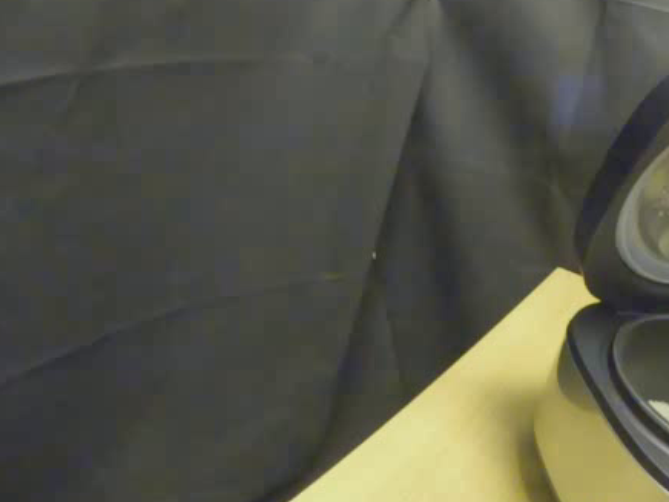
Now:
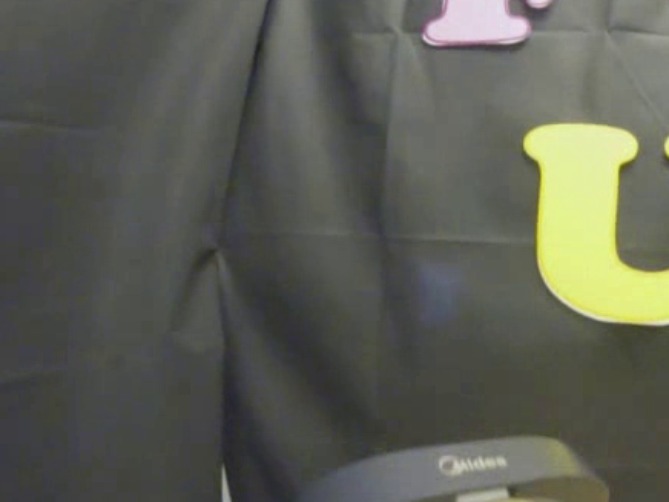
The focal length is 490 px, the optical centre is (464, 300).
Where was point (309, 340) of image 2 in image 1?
[511, 80]
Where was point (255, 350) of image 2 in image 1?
[451, 85]
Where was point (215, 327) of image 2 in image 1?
[417, 57]
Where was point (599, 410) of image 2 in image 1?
out of view
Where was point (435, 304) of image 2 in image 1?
[643, 67]
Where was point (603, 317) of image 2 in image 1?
out of view
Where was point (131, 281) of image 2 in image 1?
out of view
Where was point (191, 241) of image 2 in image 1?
out of view
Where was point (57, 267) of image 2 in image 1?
out of view
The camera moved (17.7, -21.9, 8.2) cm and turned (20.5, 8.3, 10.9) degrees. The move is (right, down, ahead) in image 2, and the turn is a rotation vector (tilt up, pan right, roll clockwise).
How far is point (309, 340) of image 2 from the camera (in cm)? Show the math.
Match in image 1: (511, 80)
Lens distortion: too large to triangulate
Depth by eye ≈ 83.8 cm
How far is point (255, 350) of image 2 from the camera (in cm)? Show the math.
Match in image 1: (451, 85)
Lens distortion: too large to triangulate
Depth by eye ≈ 84.2 cm
